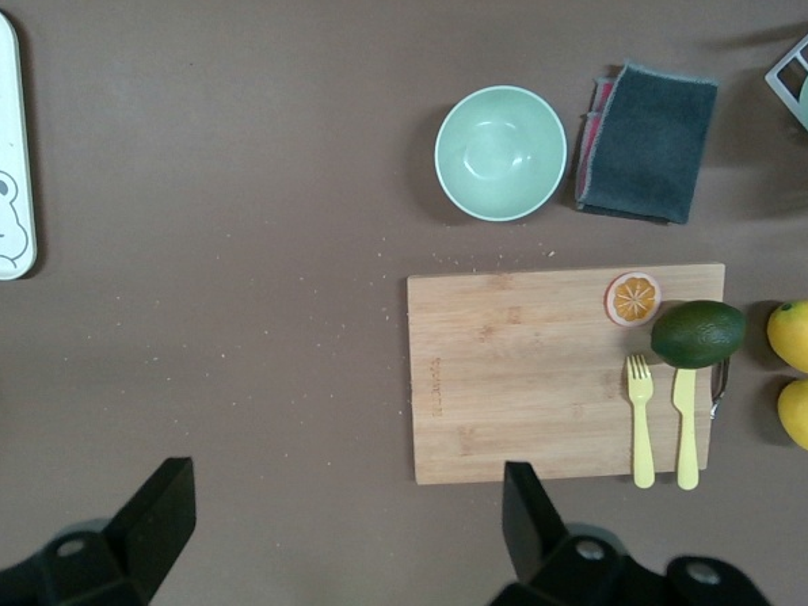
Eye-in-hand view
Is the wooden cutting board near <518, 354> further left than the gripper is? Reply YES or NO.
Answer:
NO.
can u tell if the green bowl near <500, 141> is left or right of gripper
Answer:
Right.
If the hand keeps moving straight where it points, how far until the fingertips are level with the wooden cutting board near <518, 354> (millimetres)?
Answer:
Approx. 383 millimetres.
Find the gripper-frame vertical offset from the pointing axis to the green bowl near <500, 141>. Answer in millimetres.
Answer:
Up: 155 millimetres.
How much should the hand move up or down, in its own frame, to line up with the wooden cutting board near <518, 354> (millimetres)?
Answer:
Down: 61 millimetres.
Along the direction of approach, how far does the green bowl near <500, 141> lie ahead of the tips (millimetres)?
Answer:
Approx. 360 millimetres.
